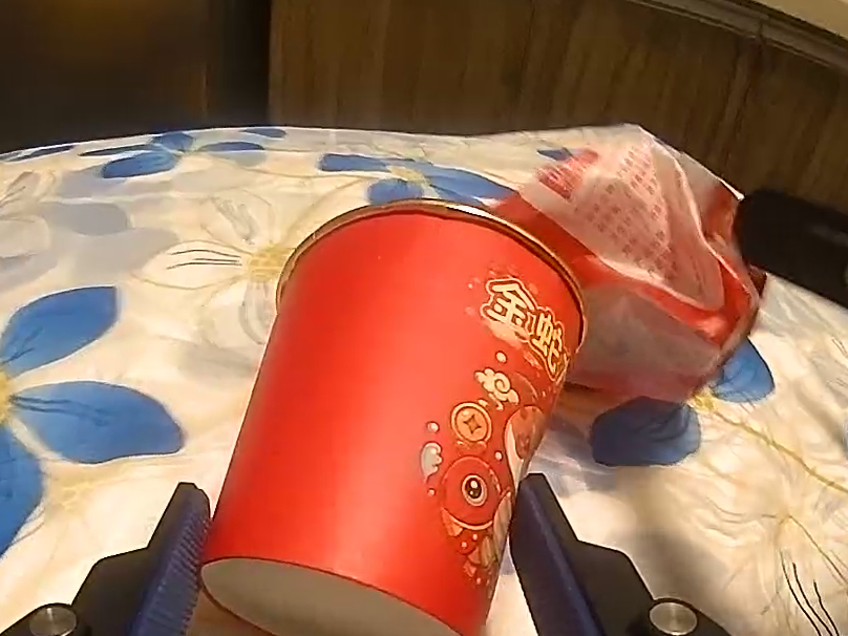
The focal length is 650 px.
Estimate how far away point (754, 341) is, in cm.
22.8
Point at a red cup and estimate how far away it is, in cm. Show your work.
Pixel: (425, 336)
Opposite edges: (256, 383), (520, 473)
Span in pixels = sqrt((520 - 256)**2 + (473 - 383)**2) = 279 px
Real span ~ 5.2 cm
Depth = focal length * real span / span in pixels = 650 * 5.2 / 279 = 12.1 cm
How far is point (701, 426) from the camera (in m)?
0.18
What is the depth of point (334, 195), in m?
0.28
